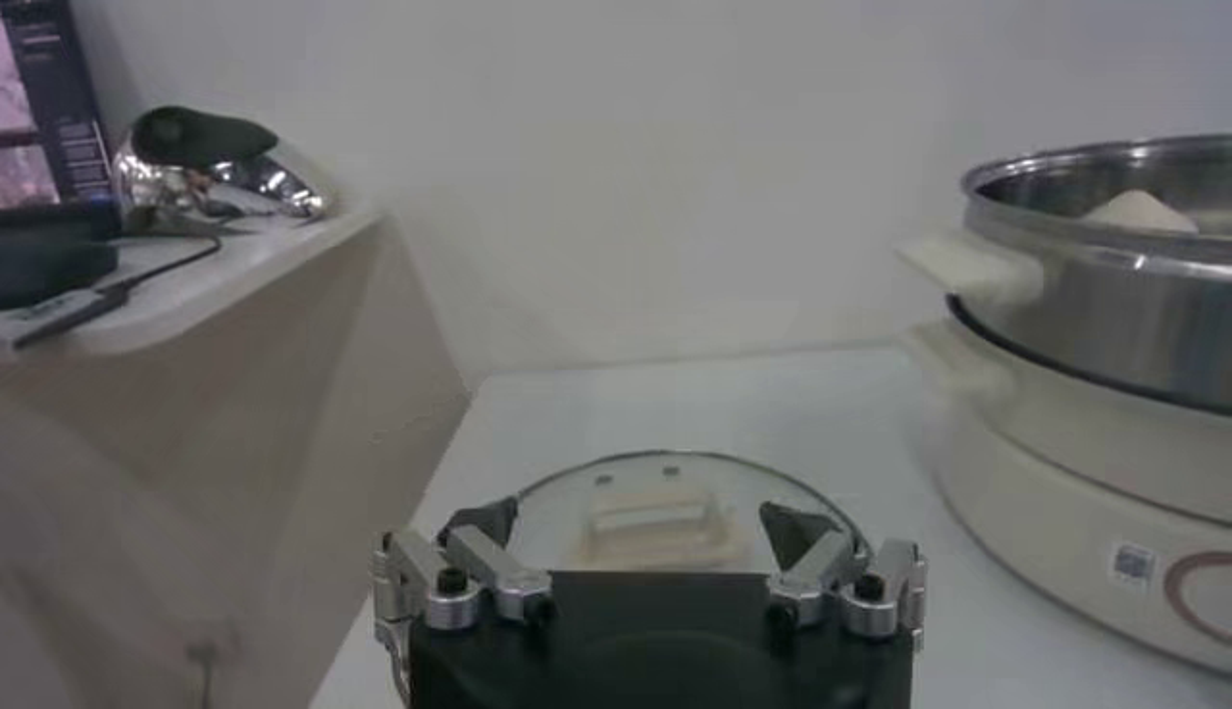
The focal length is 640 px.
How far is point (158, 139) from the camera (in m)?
0.55
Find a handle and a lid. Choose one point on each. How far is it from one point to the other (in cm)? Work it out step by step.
Handle: pixel (990, 274), depth ≈ 31.1 cm
Lid: pixel (647, 511), depth ≈ 38.4 cm
Gap across the image ≈ 21.3 cm
Depth gap = 38.4 − 31.1 = 7.3 cm
Distance = √(gap across the image² + depth gap²) = √(21.3² + 7.3²) = 22.5 cm
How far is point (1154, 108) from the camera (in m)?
0.57
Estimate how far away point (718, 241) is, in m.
0.64
